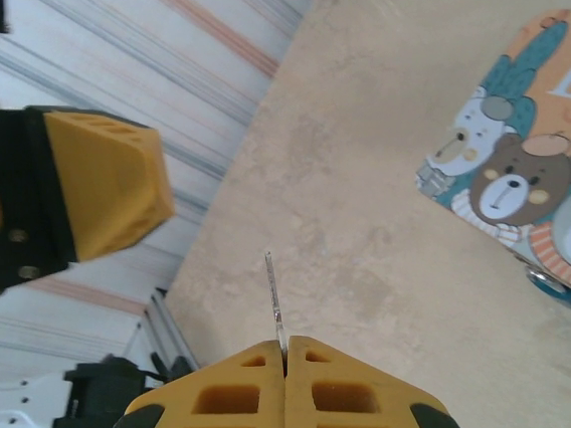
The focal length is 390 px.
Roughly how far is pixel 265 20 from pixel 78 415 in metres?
0.681

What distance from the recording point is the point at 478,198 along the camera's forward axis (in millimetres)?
217

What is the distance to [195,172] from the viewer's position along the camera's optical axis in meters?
0.731

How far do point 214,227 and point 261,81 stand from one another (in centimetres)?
30.6

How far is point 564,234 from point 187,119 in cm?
63.4

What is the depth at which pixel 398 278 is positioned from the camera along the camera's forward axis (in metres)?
0.328

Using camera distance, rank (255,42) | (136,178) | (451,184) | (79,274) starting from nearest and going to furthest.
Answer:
(136,178) < (451,184) < (79,274) < (255,42)

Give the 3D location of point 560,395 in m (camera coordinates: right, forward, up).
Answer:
(0.153, 0.214, -0.101)

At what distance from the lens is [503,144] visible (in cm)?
21.8

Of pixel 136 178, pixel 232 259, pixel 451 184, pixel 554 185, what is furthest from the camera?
pixel 232 259

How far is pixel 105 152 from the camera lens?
12.7 cm

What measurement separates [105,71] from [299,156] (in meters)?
0.351

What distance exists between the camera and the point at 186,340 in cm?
58.2

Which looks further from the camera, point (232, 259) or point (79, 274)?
point (79, 274)

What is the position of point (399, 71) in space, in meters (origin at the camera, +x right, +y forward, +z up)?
(0.126, 0.431, 0.157)

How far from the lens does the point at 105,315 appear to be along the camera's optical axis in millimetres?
707

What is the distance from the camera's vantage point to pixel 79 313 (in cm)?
68.5

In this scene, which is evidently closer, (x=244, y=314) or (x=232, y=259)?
(x=244, y=314)

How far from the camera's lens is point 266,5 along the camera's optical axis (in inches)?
28.60

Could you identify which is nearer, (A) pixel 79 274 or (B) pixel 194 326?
(B) pixel 194 326

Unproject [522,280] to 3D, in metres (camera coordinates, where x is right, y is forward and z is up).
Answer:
(0.154, 0.251, -0.043)

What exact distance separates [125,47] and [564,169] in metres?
0.639

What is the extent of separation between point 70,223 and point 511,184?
0.210m
